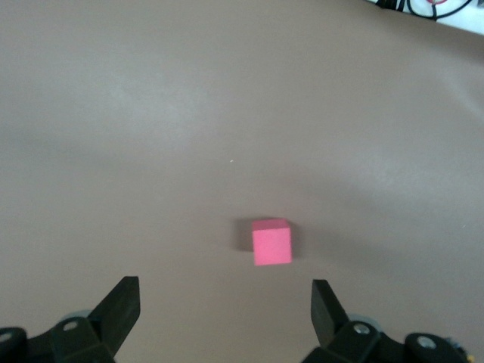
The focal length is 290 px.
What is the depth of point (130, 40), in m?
0.49
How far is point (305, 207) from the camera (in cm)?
52.4
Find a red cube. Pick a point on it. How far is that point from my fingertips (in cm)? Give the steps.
Where the fingertips would meet: at (225, 295), depth ≈ 16.4 cm
Red cube: at (271, 244), depth ≈ 47.3 cm
Ahead = object depth - fingertip depth = 47.3 - 16.4 = 30.9 cm
Right of the fingertips ≈ 5.3 cm
Down from the fingertips ≈ 3.4 cm
Total distance = sqrt(ahead^2 + right^2 + down^2) = sqrt(30.9^2 + 5.3^2 + 3.4^2) = 31.5 cm
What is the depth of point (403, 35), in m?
0.48
